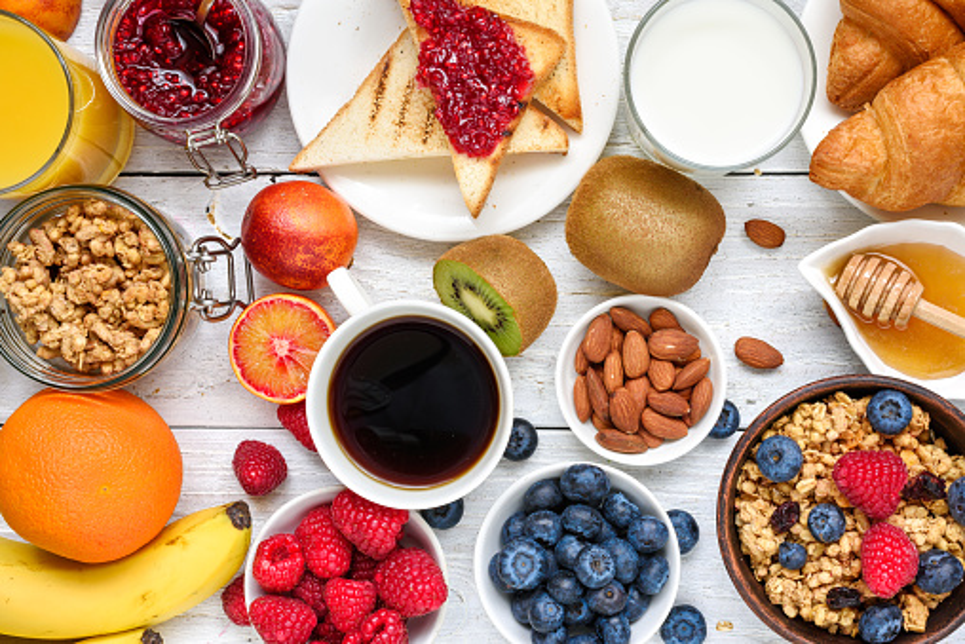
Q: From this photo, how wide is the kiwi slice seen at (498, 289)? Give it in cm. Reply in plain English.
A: The breadth of the kiwi slice seen at (498, 289) is about 5.2 cm.
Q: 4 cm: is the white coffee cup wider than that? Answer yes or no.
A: yes
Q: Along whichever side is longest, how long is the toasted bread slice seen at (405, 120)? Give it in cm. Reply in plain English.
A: Measured end to end, the toasted bread slice seen at (405, 120) is approximately 11.3 cm.
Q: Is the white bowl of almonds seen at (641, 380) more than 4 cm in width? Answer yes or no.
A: yes
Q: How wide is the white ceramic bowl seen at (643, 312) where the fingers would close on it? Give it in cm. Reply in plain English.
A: The white ceramic bowl seen at (643, 312) has a width of 7.3 cm.
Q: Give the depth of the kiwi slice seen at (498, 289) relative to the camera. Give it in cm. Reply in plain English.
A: The kiwi slice seen at (498, 289) sits 49.4 cm from the camera.
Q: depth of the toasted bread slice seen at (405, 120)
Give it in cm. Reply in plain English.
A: The scene depth at the toasted bread slice seen at (405, 120) is 52.3 cm.
